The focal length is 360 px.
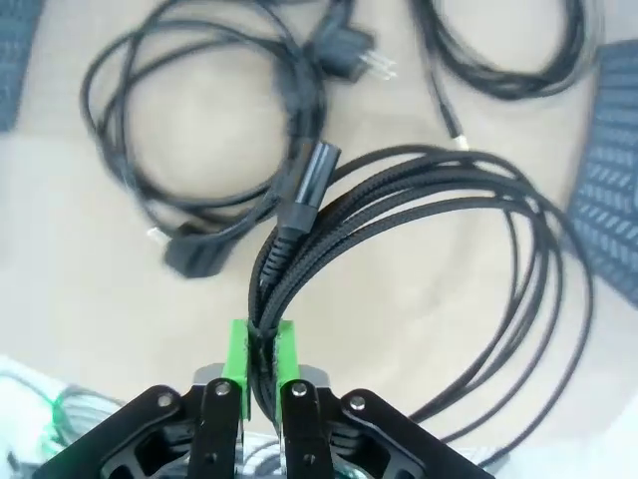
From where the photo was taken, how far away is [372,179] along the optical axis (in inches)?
4.74

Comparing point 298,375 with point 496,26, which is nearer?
point 298,375

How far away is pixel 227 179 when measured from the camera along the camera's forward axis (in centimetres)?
23.9

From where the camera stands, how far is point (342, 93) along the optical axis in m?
0.223

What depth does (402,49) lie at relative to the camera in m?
0.213

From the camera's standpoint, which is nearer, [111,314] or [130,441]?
[130,441]

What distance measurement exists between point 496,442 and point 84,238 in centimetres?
49.0

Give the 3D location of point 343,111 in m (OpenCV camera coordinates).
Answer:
(0.016, -0.090, 0.227)

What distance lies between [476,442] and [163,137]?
44.5 centimetres

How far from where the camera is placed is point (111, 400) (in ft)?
1.025

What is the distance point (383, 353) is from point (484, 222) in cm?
13.9

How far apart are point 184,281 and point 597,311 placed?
40.8 centimetres

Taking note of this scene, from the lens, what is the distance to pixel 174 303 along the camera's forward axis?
0.894ft

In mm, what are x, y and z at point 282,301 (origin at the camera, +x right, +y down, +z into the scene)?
(-13, 19, 128)

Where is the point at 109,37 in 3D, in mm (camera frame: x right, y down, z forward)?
(-148, -149, 194)

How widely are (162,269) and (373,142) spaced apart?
18.1 centimetres

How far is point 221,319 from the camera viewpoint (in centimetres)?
28.0

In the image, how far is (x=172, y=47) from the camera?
20.3 centimetres

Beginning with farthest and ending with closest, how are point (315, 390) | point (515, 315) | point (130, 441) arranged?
point (515, 315)
point (315, 390)
point (130, 441)

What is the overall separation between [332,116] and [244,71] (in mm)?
65

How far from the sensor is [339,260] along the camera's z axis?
0.873 ft

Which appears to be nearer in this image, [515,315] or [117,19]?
[117,19]

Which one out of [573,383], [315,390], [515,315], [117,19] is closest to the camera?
[315,390]
